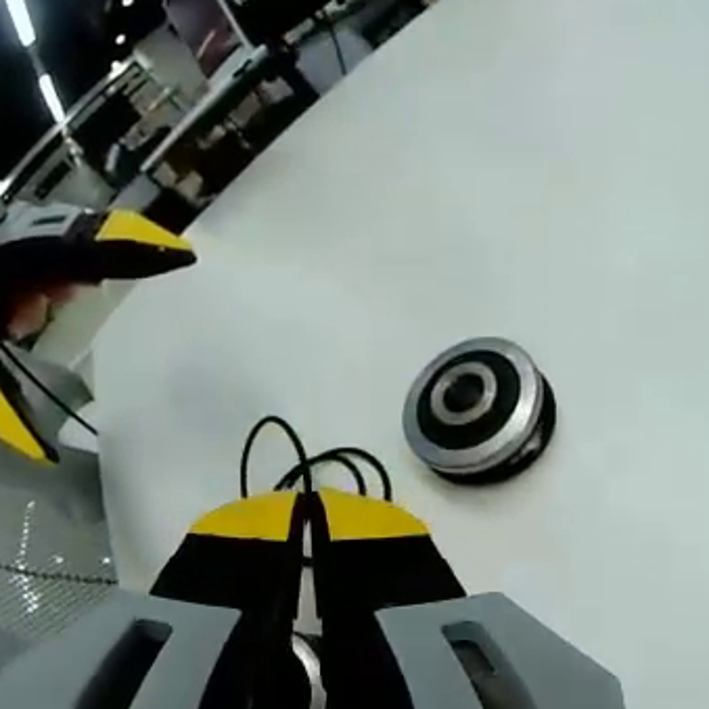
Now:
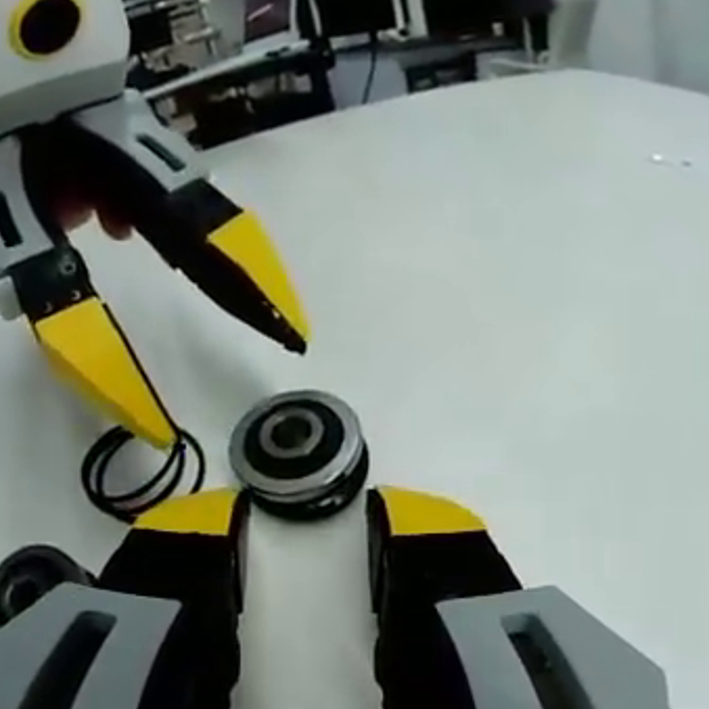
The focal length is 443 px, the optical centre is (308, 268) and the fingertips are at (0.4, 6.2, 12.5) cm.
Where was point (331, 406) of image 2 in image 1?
[496, 350]
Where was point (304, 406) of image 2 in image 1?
[467, 360]
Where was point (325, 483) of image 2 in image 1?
[512, 428]
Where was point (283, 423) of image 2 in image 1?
[452, 386]
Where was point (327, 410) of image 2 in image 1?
[493, 356]
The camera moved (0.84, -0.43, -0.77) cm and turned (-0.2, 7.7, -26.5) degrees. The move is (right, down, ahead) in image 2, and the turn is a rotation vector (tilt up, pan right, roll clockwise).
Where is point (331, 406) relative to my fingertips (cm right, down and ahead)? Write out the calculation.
Same point in image 1: (496, 350)
Lens distortion: too large to triangulate
Estimated depth ≈ 13.4 cm
Right of the camera = (x − centre x) × depth ÷ focal length = (331 − 308) × 13.4 ÷ 443 = 0.7 cm
Down from the camera = (y − centre y) × depth ÷ focal length = (406 − 268) × 13.4 ÷ 443 = 4.2 cm
Offset = (right, down, depth) − fingertips = (0.7, 4.2, 13.4) − (0.4, 6.2, 12.5) = (0.3, -2.0, 0.9) cm
Would the fingertips close on that exact spot? no
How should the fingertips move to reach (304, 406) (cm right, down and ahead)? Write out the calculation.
Same point in image 1: (467, 360)
Lens distortion: too large to triangulate
Estimated depth ≈ 13.6 cm
Right of the camera ≈ -0.1 cm
Down from the camera ≈ 4.4 cm
Offset = (right, down, depth) − fingertips = (-0.1, 4.4, 13.6) − (0.4, 6.2, 12.5) = (-0.5, -1.8, 1.1) cm
Would the fingertips close on that exact spot? maybe
